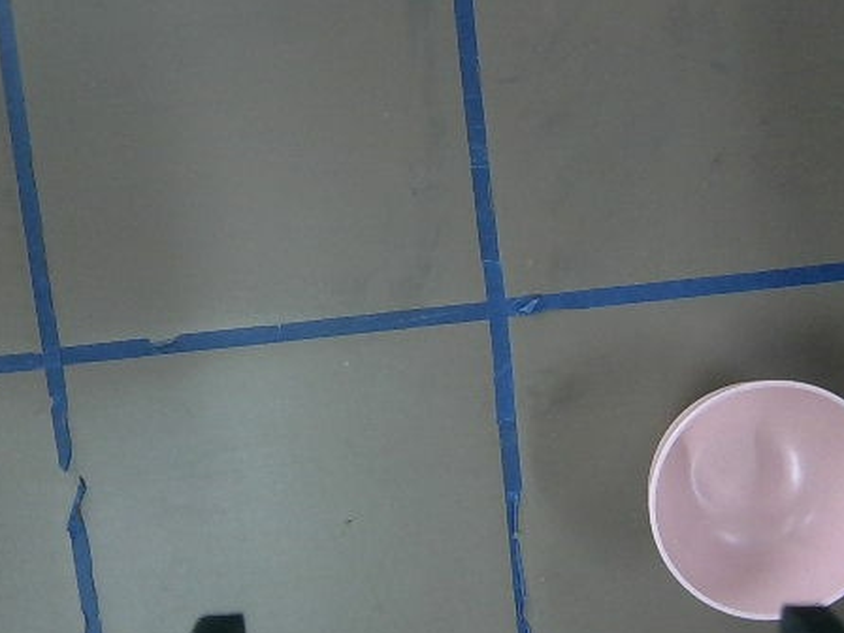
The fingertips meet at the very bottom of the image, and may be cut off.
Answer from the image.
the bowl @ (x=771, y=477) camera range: 46.5 centimeters
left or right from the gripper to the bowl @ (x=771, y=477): right
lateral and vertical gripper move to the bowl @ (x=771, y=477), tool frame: right by 16.0 centimeters / down by 6.0 centimeters
